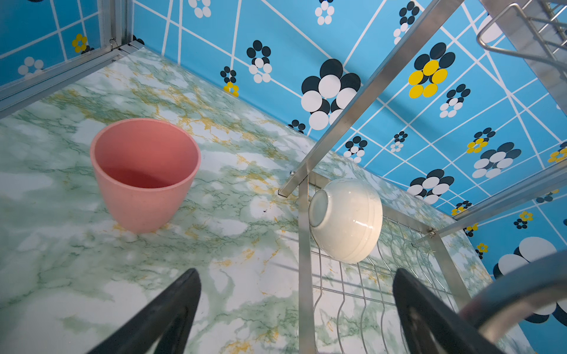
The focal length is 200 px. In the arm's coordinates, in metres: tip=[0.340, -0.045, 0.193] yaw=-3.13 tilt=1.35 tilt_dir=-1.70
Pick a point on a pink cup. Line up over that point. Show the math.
Pink cup: pixel (144, 175)
Where the gripper would land: (198, 343)
Error right in the image: about -0.118 m
Error up in the image: about 0.128 m
Image right, in the arm's axes = (cos(yaw), sin(yaw)) = (cos(-3.13), sin(-3.13)) = (-1.000, -0.012)
Image up, in the arm's axes = (-sin(yaw), cos(yaw)) = (0.012, -1.000)
Move = error right * image right + error up * image up = -0.118 * (-1.000, -0.012) + 0.128 * (0.012, -1.000) = (0.120, -0.127) m
Goal = tip + move = (0.340, -0.045) + (0.120, -0.127) = (0.460, -0.172) m
Distance to move = sqrt(0.120^2 + (-0.127)^2) = 0.175 m
Already lined up (within 0.02 m)? 0.175 >= 0.02, so no
